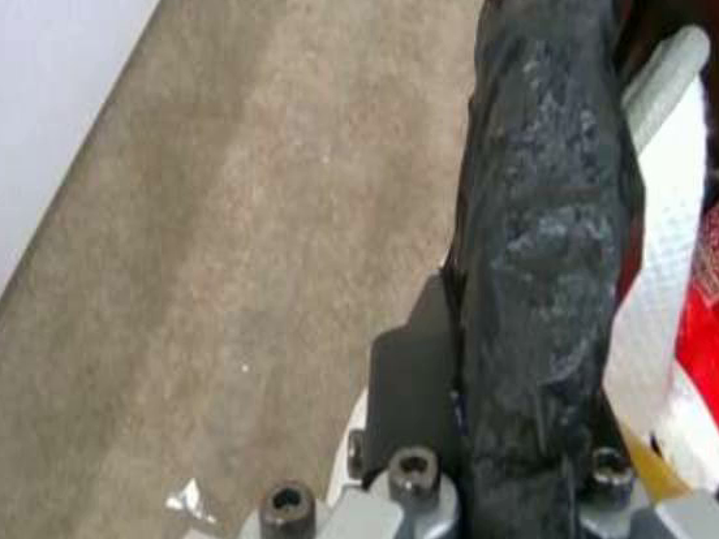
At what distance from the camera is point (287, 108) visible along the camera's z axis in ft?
2.441

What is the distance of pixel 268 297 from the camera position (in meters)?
0.630

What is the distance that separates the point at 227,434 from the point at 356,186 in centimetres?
24.9

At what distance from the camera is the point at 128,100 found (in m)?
0.733

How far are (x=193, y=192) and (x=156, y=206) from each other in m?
0.038

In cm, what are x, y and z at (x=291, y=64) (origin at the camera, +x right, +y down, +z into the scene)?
(-8.0, -18.2, 77.7)

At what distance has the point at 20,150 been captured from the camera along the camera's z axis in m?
0.585

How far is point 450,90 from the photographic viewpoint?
77.8 centimetres

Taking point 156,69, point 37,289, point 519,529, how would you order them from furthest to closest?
1. point 156,69
2. point 37,289
3. point 519,529

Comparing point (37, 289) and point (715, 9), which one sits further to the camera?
point (37, 289)

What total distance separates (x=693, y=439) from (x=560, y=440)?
0.136 m

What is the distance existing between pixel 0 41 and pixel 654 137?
0.544 m

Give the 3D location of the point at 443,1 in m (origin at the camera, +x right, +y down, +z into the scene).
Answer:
(0.113, -0.264, 0.850)

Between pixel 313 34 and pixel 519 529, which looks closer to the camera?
pixel 519 529

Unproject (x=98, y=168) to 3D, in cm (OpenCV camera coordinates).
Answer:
(-27.0, -7.7, 68.8)

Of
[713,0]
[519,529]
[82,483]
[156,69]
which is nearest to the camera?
[519,529]

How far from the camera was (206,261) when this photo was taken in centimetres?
64.5

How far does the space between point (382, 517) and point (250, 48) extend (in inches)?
29.45

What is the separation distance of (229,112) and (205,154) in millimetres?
53

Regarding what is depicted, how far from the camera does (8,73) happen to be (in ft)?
1.823

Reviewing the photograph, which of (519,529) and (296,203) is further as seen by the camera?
(296,203)

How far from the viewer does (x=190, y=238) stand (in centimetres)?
65.5

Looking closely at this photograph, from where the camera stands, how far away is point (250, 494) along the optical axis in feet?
1.775
